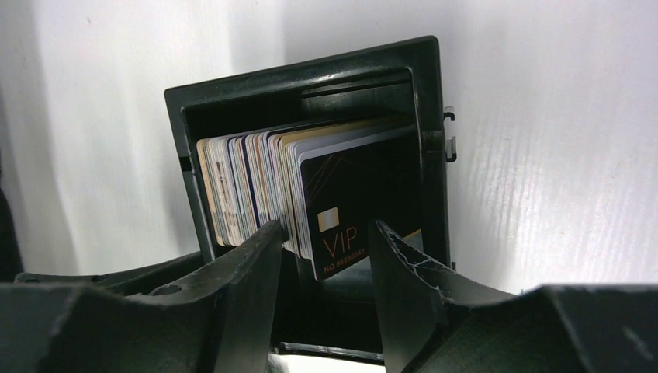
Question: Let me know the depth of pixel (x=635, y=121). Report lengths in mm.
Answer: 159 mm

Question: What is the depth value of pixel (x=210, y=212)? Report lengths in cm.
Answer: 16.9 cm

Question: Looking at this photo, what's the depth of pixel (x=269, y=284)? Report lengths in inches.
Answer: 4.0 in

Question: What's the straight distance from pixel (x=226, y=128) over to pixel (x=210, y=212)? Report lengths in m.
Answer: 0.043 m

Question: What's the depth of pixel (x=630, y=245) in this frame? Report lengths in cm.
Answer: 17.4 cm

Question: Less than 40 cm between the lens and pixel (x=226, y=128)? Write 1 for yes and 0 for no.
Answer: 1

